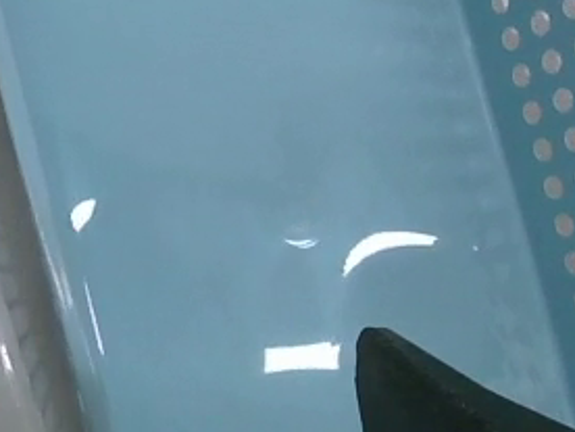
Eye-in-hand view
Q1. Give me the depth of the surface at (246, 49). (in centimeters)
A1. Approximately 32.3 cm.

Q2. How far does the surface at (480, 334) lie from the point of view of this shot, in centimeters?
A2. Roughly 34.2 cm.

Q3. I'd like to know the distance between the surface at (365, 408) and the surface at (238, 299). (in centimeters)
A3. They're about 16.7 cm apart.

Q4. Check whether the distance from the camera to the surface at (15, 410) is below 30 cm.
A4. yes

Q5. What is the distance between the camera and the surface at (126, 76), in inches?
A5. 11.9 in.

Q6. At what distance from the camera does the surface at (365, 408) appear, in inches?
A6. 5.7 in from the camera.

